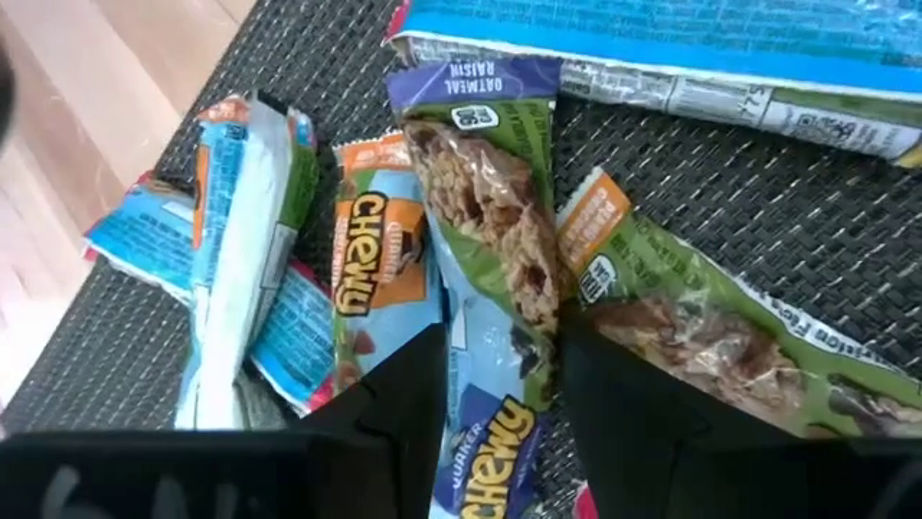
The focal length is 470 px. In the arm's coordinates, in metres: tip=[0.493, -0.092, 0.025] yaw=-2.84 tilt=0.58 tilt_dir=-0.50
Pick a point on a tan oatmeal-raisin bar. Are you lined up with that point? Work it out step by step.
Tan oatmeal-raisin bar: pixel (490, 216)
Going straight down, the gripper lands at: (507, 346)
Gap right in the picture ≈ -0.002 m
Gap up in the picture ≈ 0.030 m
Picture right, in the arm's axes = (cos(yaw), sin(yaw)) = (cos(-2.84), sin(-2.84)) = (-0.955, -0.297)
Picture up, in the arm's axes = (-sin(yaw), cos(yaw)) = (0.297, -0.955)
Move = gap right × picture right + gap up × picture up = -0.002 × (-0.955, -0.297) + 0.030 × (0.297, -0.955) = (0.011, -0.028) m
New position = tip + move = (0.493, -0.092) + (0.011, -0.028) = (0.504, -0.120) m
Length of the move = √(0.011² + (-0.028)²) = 0.030 m
Lined up (within 0.02 m)? 0.030 ≥ 0.02, so no
